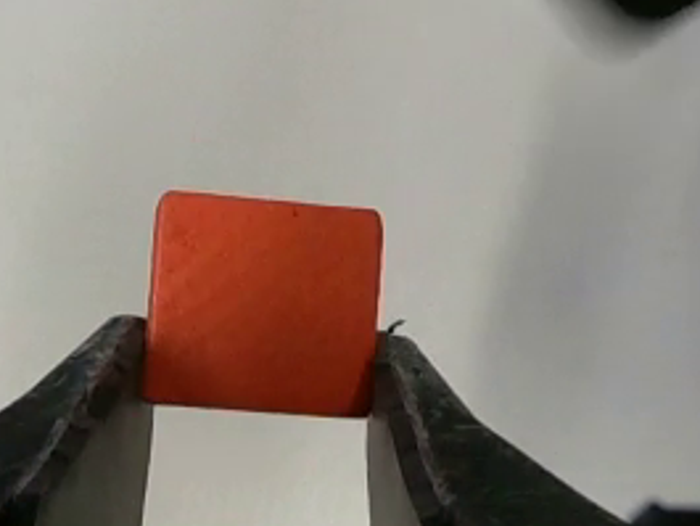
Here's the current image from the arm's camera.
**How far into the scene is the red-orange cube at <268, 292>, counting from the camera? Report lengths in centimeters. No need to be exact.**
13 cm

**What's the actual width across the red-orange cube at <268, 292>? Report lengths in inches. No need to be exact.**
1 in

